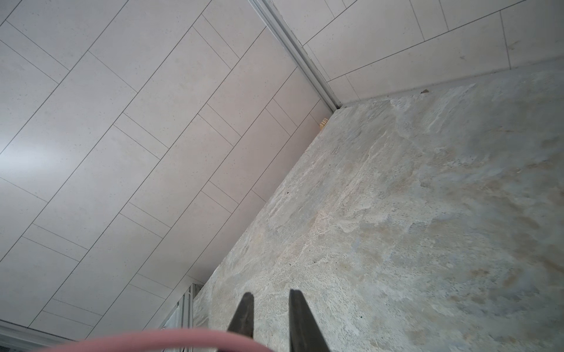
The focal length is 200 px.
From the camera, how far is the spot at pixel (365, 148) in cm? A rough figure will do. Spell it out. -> forty-two centimetres
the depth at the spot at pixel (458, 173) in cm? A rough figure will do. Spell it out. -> twenty-six centimetres
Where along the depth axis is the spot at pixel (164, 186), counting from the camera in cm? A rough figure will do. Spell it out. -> fifty-seven centimetres
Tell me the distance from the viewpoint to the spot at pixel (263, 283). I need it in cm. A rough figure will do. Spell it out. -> forty-one centimetres
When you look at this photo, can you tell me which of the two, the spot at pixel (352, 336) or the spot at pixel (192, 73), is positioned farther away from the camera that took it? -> the spot at pixel (192, 73)
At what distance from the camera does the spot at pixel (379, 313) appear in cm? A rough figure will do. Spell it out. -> twenty-three centimetres
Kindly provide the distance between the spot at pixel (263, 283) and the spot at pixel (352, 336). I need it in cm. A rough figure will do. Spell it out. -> twenty-one centimetres
